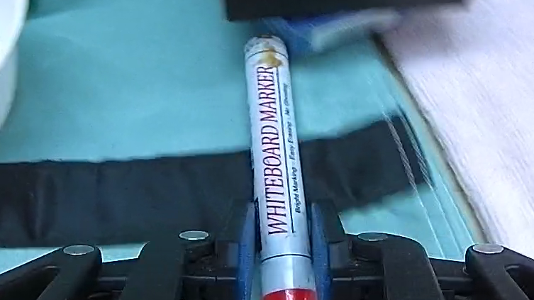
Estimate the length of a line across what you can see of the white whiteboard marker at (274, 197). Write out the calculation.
Actual span ≈ 1.4 cm
Endpoints: (254, 199), (304, 196)
Apparent span = √((304 − 254)² + (199 − 196)²) = 50 px
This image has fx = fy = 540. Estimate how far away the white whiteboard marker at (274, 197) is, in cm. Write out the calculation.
Depth = focal length × actual span ÷ apparent span = 540 × 1.4 ÷ 50 = 15.1 cm
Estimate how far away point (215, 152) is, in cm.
19.0
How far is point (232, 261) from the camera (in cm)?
10.0
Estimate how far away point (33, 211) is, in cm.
16.8
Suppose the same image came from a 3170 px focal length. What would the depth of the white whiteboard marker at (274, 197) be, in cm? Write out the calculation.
Depth = focal length × actual span ÷ apparent span = 3170 × 1.4 ÷ 50 = 88.8 cm
